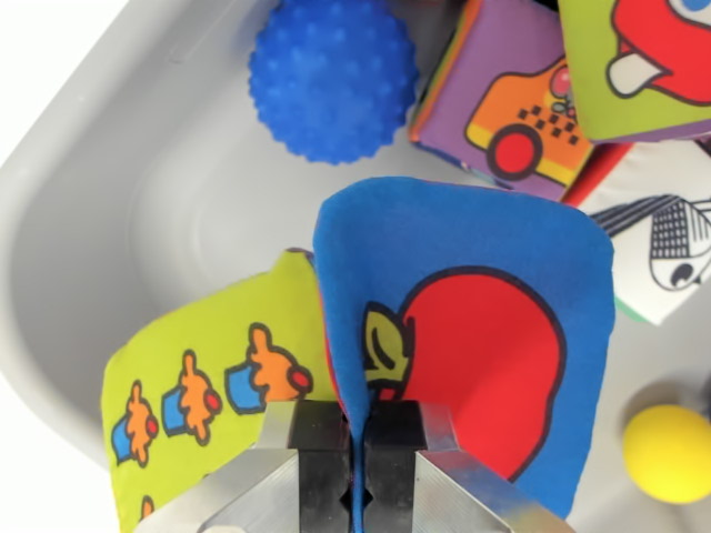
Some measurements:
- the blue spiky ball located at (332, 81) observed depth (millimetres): 255
